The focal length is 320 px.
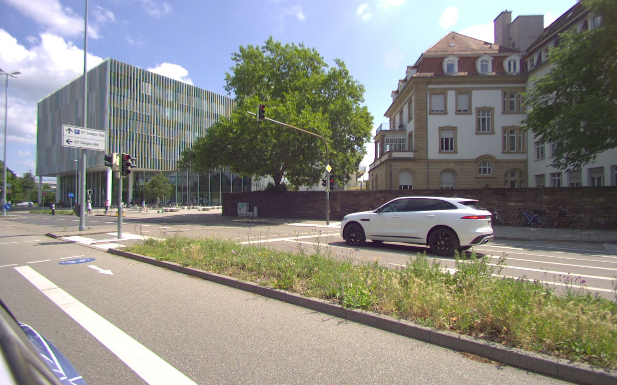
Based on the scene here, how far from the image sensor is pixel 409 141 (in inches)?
1573

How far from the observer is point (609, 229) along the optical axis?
16.1m

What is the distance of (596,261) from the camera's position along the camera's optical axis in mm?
8137

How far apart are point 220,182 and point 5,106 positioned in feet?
134

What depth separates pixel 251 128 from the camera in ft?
80.6

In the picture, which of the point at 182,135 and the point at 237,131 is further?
the point at 182,135

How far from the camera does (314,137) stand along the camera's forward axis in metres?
23.0

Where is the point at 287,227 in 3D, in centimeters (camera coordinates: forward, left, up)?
(2004, 102, -220)

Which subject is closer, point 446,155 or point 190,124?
point 446,155

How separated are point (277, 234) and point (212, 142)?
552 inches

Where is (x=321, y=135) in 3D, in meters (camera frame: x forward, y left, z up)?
(24.55, -1.34, 4.16)

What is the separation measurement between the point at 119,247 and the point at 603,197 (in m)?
22.8

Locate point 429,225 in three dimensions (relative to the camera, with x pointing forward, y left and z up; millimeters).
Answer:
(9047, -3542, -937)

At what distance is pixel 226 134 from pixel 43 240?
14878mm

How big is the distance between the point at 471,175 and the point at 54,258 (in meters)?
37.4

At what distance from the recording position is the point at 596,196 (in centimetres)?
1733

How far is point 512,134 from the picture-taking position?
3591cm

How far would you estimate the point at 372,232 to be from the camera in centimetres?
1021

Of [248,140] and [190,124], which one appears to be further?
[190,124]

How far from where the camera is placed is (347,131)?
26.6 meters

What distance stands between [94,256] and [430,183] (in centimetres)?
3400

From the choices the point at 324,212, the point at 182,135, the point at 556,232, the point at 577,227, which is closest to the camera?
the point at 556,232

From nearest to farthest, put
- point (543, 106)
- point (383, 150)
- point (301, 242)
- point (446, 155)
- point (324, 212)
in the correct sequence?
point (301, 242) < point (543, 106) < point (324, 212) < point (446, 155) < point (383, 150)
